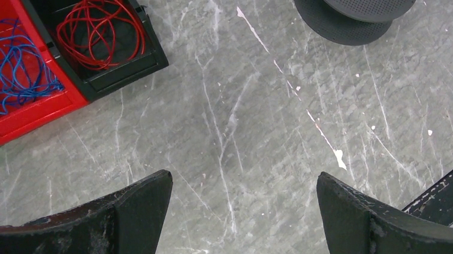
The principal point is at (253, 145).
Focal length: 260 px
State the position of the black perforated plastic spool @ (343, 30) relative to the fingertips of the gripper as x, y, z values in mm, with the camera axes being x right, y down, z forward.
[162, -218, 297]
